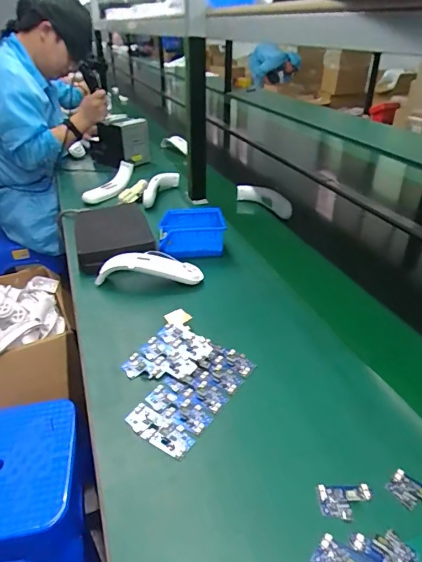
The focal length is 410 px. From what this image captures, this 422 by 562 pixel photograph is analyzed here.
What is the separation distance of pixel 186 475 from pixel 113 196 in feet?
2.940

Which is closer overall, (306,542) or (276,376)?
(306,542)

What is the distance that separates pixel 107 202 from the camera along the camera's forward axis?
1.156m

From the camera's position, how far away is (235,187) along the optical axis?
1187 mm

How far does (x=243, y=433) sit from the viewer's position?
49.5cm

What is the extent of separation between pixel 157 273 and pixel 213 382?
0.954ft

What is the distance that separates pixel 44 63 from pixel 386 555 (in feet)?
5.984

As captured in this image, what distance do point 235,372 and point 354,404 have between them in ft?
0.533

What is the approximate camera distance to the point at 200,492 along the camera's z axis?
0.436 m

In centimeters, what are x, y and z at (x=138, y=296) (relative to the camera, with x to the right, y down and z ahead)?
(-13.6, 2.9, 77.3)

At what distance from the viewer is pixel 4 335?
45.18 inches

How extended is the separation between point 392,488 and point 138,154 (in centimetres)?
124.7

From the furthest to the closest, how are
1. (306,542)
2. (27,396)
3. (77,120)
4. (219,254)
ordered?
(77,120), (27,396), (219,254), (306,542)

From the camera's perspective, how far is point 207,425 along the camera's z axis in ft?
1.666

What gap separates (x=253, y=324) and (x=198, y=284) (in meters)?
0.185

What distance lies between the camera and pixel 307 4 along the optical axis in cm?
48.5

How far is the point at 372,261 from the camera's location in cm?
186.2

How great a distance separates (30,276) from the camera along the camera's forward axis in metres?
1.436

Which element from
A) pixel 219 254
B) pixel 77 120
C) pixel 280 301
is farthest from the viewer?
pixel 77 120

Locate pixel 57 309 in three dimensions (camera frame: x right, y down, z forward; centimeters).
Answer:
(-49.5, 9.4, 132.1)

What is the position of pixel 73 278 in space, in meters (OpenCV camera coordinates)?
(-0.268, -0.005, 0.798)

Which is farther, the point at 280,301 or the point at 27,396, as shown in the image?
the point at 27,396

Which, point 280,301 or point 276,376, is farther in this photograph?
point 280,301
